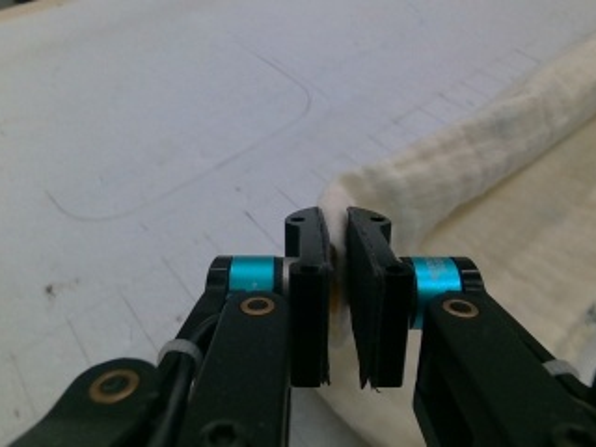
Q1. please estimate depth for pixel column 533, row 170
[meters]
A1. Pixel column 533, row 170 appears at a camera distance of 0.193 meters.

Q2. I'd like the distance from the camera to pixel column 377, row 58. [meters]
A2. Relative to the camera, pixel column 377, row 58 sits at a depth of 0.267 meters.

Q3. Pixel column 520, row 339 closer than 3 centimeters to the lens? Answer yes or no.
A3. no

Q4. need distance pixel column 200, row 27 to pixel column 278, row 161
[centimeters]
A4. The distance separating pixel column 200, row 27 and pixel column 278, row 161 is roughly 15.2 centimeters.

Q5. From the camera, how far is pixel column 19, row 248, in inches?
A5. From the viewpoint of this photo, pixel column 19, row 248 is 6.3 inches away.

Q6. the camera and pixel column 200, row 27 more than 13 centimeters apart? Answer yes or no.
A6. yes

